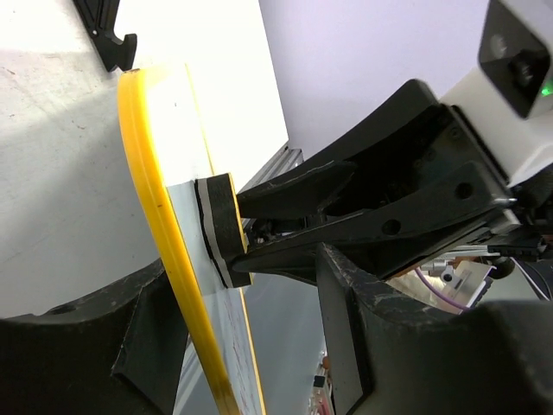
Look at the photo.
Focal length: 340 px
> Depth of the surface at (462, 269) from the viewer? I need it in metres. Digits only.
1.000
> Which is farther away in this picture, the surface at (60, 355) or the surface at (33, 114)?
surface at (33, 114)
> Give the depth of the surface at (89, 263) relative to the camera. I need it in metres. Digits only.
0.269
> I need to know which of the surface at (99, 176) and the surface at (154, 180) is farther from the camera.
surface at (99, 176)
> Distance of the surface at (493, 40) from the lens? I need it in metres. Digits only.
0.145
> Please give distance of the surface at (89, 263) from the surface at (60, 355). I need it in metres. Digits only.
0.243
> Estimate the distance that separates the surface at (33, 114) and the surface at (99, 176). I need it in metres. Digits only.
0.067
